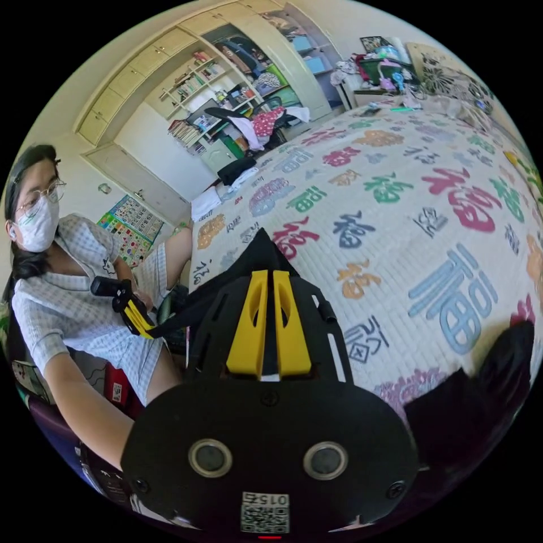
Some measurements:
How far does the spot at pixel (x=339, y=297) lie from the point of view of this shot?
0.262 meters.
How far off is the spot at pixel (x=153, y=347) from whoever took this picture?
0.477 meters.
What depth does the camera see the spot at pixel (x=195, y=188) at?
2.766 meters.
